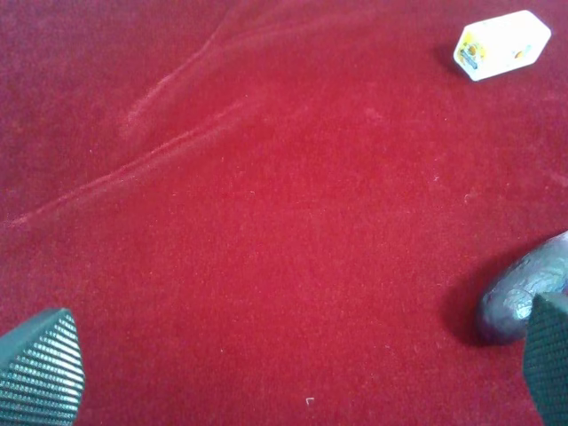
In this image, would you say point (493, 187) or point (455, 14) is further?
point (455, 14)

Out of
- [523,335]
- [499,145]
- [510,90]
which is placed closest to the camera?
[523,335]

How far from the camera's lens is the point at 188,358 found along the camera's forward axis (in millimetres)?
365

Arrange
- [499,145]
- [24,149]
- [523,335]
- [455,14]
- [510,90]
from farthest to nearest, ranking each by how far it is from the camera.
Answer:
[455,14]
[510,90]
[499,145]
[24,149]
[523,335]

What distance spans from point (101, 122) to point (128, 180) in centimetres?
6.9

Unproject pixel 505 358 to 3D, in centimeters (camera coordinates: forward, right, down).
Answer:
(38.7, 15.5, 10.3)

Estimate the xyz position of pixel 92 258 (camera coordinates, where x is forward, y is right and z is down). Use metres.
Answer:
(0.400, -0.142, 0.033)

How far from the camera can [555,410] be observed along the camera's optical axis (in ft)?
0.358

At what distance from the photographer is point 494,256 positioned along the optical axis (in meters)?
0.436

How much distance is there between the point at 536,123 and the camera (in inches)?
20.76

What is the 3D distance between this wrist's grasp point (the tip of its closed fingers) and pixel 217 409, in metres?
0.253

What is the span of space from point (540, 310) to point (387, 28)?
0.526 m

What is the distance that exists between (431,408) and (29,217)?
321mm

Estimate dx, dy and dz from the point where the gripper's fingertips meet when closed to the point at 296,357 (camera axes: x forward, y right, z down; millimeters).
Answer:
(252, 3, 70)

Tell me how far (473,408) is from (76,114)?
39.3 centimetres

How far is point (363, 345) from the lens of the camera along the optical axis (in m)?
0.382

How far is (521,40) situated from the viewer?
1.735ft

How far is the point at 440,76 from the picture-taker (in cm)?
55.2

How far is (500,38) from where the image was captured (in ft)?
1.708

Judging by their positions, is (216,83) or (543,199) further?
(216,83)

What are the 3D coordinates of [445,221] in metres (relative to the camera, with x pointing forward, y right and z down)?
(0.450, 0.132, 0.006)

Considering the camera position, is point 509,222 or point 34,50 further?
point 34,50

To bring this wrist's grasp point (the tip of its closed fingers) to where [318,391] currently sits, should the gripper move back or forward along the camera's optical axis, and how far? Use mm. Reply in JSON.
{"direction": "forward", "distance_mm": 241}

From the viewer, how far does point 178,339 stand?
0.371 meters

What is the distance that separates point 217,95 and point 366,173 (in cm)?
15.8

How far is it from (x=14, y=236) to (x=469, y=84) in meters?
0.438

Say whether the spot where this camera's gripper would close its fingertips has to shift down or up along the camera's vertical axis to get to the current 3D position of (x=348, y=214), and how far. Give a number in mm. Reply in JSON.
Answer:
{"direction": "up", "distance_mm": 28}
